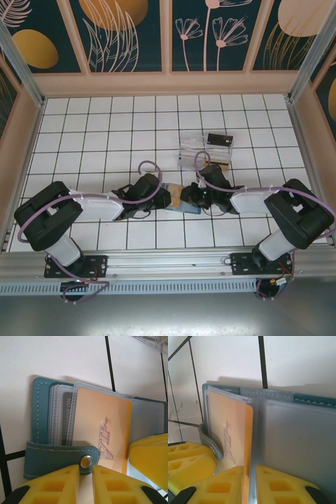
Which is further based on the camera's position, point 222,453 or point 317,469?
point 222,453

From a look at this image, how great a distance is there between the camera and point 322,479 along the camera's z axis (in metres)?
0.068

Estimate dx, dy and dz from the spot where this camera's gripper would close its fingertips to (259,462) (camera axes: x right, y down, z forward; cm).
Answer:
(0.7, -0.6, 0.3)

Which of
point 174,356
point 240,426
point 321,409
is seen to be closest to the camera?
point 321,409

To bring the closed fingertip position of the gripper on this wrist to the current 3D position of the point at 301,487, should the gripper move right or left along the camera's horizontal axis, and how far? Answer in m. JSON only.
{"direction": "right", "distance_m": 0.023}

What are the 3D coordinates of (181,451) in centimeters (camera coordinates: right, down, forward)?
(-6.5, 3.0, 12.5)

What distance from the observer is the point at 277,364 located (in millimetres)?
78

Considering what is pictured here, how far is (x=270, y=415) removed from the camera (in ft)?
0.271

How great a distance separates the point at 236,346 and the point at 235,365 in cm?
1.2

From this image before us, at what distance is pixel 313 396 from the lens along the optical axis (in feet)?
0.220

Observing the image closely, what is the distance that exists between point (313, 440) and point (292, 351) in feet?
0.149

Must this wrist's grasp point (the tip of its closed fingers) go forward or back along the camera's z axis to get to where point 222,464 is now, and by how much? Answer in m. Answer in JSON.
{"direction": "forward", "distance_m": 0.034}

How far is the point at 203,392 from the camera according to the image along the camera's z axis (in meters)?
0.140

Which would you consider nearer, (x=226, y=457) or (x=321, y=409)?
(x=321, y=409)

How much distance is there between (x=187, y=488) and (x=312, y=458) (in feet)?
0.201

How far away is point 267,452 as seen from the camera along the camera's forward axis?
9.0 centimetres

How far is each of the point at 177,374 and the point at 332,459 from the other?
20.8 centimetres

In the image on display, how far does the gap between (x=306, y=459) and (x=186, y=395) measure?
0.556 ft

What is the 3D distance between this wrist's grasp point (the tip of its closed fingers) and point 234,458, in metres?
0.019

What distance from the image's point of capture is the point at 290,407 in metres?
0.073

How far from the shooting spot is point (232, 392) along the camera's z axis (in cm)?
10.9

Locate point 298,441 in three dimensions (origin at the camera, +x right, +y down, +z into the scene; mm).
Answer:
(24, 11, 72)

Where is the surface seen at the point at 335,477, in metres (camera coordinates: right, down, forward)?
(0.038, 0.026, 0.063)

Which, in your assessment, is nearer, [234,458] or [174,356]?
[234,458]

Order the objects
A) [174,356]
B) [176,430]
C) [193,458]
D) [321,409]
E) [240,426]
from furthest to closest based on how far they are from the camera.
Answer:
[176,430], [174,356], [193,458], [240,426], [321,409]

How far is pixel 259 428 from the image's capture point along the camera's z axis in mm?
91
